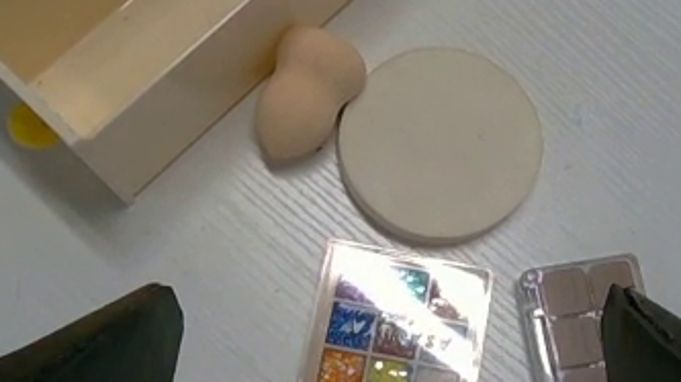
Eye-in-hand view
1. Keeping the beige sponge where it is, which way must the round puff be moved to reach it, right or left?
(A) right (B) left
(B) left
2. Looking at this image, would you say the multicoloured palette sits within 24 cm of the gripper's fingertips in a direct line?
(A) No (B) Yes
(B) Yes
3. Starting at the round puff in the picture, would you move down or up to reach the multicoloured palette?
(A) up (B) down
(B) down
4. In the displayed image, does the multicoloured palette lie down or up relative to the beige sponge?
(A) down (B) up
(A) down
